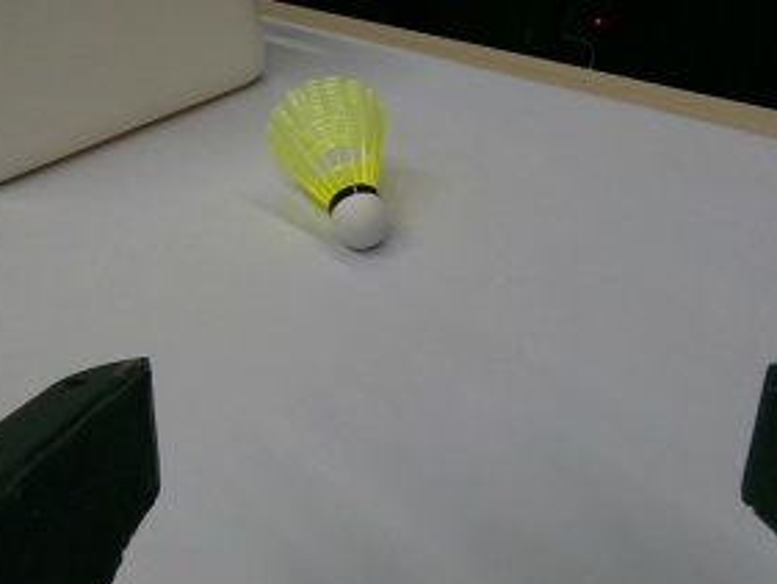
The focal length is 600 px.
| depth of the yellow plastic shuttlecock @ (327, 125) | 29.1 centimetres. |
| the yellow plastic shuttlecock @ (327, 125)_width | 5.1 centimetres. |
